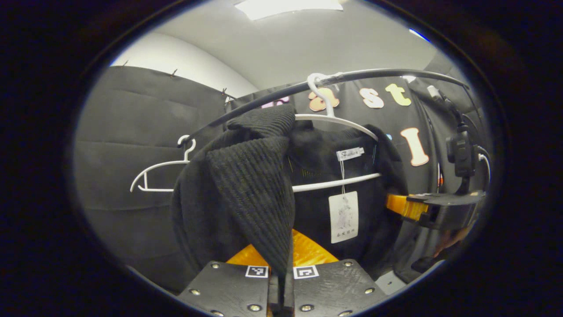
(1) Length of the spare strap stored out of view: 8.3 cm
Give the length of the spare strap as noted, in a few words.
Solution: 8.3 cm
(2) What's the camera depth reading for point [315, 70]? Use cm. Leave out the unit.
Solution: 219.6
(3) Need the farther of the paper tag at pixel [343, 216] and the black ribbed knit garment at pixel [246, 184] from the camera.
Solution: paper tag
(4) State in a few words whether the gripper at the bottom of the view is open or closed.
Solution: Nearly closed, holding dark fabric
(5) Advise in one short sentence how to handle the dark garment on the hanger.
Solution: Grip the fabric gently and avoid pulling on the attached tag.
(6) Let me know whether the black rail at pixel [378, 74] is farther from the camera than 40 centimetres.
Solution: no
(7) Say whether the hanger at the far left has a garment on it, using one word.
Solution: No
